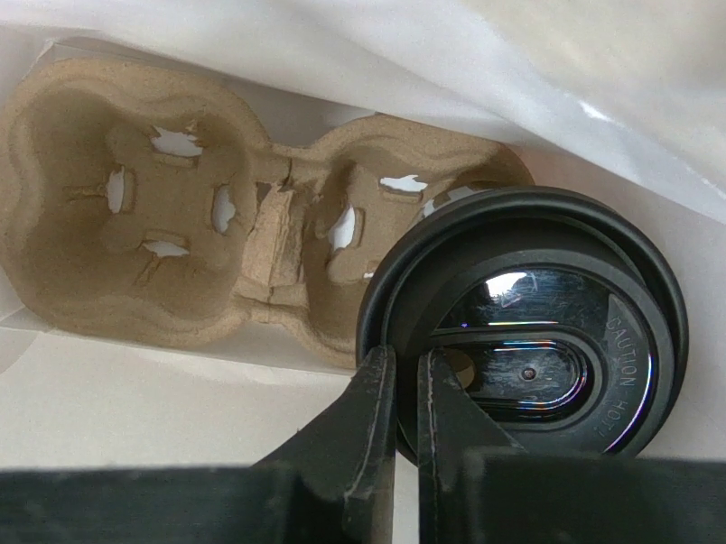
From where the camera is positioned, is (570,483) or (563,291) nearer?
(570,483)

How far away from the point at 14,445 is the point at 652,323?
0.29 meters

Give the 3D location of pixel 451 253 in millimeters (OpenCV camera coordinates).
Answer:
(22, -4, 141)

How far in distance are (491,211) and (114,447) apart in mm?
242

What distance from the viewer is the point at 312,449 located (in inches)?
3.22

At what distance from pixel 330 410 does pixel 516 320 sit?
6.0 centimetres

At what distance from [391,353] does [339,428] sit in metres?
0.05

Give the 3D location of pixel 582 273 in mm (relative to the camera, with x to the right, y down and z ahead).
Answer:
(52, 0, 133)

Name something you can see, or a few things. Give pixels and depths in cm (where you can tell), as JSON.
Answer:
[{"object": "black cup", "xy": [539, 306], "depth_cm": 13.8}, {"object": "pulp carrier", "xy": [107, 225]}]

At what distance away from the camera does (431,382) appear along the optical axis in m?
0.11

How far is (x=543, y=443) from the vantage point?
146 millimetres

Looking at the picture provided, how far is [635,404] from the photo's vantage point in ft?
0.46

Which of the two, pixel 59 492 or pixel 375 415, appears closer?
pixel 59 492

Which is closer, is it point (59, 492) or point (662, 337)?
point (59, 492)

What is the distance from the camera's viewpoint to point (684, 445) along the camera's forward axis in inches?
8.67

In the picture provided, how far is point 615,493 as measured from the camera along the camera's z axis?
31 mm

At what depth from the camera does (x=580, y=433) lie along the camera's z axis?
144mm

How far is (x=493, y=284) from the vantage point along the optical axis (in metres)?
0.14
